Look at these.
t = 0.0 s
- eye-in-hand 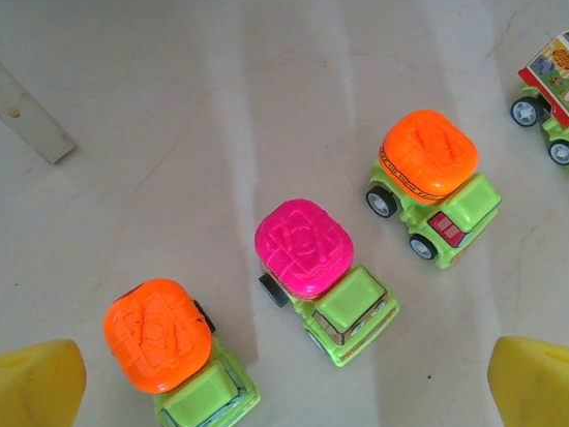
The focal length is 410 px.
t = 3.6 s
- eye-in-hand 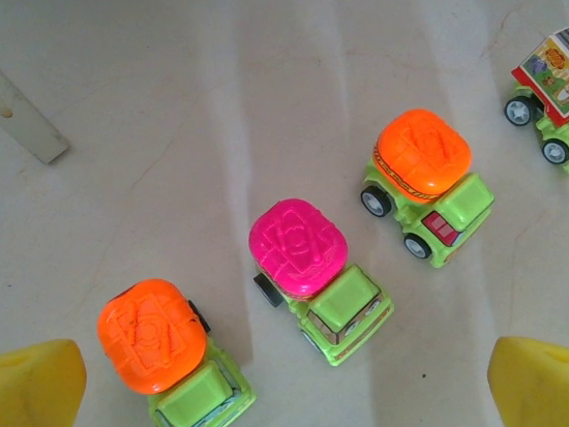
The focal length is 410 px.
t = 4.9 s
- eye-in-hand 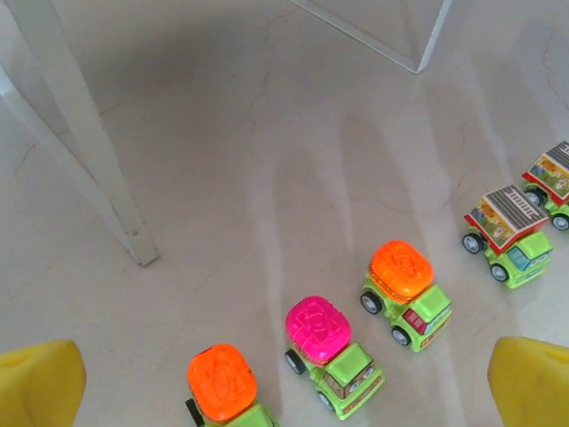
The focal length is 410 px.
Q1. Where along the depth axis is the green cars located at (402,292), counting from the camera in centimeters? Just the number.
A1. 20.0

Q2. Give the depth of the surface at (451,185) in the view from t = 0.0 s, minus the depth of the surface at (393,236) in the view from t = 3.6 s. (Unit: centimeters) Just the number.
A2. -2.9

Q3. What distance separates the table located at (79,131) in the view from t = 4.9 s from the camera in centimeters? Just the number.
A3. 15.0

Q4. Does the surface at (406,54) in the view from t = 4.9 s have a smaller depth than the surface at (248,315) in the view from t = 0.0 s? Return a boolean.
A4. False

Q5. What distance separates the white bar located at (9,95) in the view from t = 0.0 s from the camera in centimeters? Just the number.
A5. 12.4

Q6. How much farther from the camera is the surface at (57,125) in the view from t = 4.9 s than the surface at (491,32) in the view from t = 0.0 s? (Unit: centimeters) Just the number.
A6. 10.1

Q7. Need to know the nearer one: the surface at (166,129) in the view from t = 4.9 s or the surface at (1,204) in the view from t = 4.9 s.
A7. surface at (1,204) in the view from t = 4.9 s

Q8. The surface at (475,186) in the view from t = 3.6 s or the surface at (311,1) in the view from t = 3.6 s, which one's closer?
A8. surface at (475,186) in the view from t = 3.6 s

